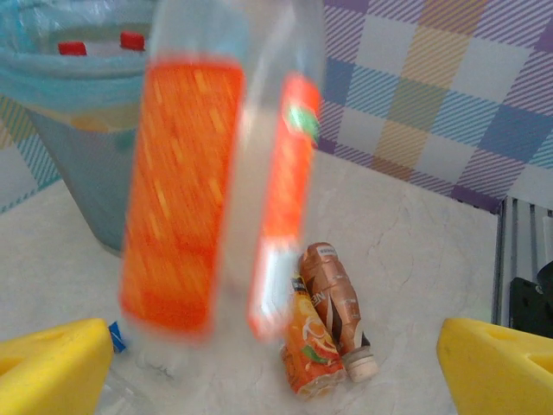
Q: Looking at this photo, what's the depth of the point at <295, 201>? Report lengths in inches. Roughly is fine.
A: Roughly 4in
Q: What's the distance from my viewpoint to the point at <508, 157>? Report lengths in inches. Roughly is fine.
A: Roughly 24in
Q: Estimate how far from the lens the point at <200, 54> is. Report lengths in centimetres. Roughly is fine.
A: Roughly 9cm
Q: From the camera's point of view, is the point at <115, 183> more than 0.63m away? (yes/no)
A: No
